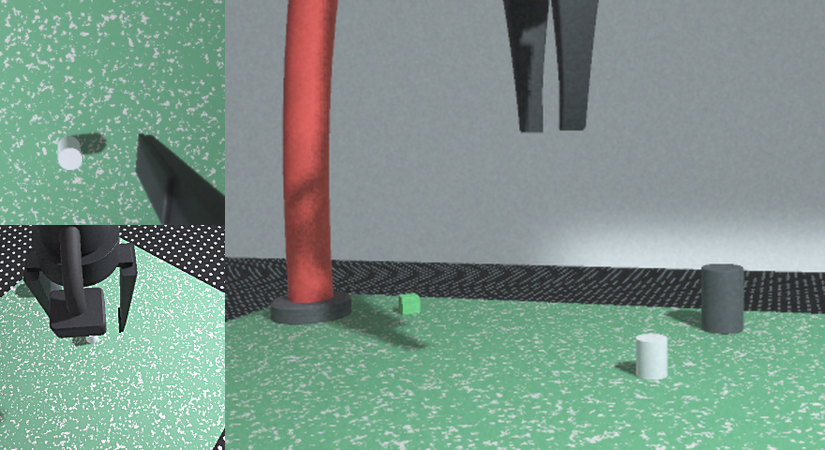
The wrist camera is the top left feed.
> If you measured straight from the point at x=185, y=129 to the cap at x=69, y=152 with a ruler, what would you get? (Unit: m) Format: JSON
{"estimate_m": 0.136}
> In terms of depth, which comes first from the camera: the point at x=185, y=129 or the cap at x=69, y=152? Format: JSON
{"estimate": "cap at x=69, y=152"}
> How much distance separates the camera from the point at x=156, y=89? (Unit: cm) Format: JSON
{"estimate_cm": 33.5}
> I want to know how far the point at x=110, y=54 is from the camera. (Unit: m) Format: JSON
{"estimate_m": 0.313}
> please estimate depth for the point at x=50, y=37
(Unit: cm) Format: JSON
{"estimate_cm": 29.5}
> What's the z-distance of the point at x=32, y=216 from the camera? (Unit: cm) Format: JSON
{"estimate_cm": 35.9}
